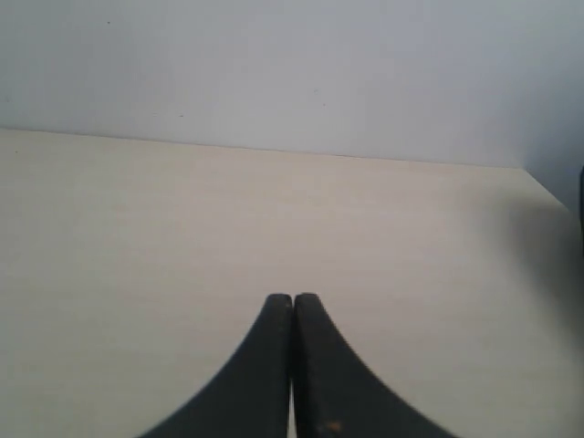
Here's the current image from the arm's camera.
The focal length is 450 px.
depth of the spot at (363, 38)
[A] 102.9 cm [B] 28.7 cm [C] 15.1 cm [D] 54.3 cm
D

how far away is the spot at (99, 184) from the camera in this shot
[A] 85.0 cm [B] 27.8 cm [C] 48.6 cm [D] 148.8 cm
C

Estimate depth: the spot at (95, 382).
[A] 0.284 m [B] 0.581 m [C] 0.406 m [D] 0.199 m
A

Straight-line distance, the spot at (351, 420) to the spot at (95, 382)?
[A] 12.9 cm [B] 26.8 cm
B

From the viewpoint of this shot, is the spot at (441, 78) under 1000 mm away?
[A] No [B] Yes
B

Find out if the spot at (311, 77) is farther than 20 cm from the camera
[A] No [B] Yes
B

